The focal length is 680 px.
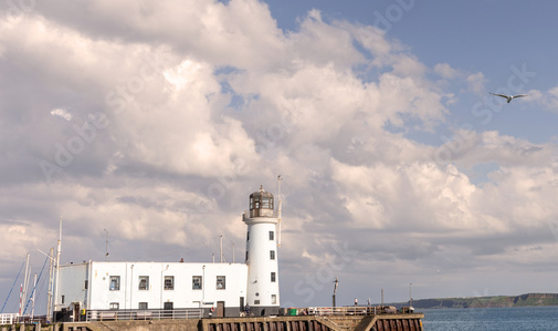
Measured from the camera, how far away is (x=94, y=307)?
78.0m

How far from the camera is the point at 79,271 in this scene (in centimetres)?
8027

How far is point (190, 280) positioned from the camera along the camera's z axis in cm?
8192

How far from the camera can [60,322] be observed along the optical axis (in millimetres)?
75919

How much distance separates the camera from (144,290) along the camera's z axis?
7974cm
